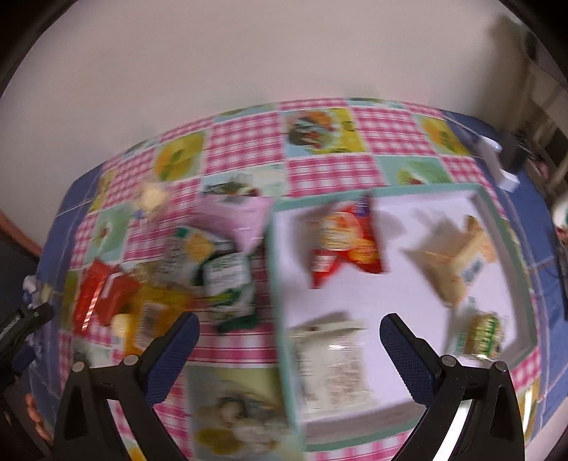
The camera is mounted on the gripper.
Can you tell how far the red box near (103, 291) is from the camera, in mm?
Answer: around 204 mm
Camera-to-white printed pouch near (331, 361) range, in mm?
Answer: around 157 mm
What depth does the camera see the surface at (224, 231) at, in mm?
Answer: around 204 mm
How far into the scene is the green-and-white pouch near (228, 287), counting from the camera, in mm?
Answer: around 189 mm
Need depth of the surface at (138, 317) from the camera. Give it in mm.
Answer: around 167 mm
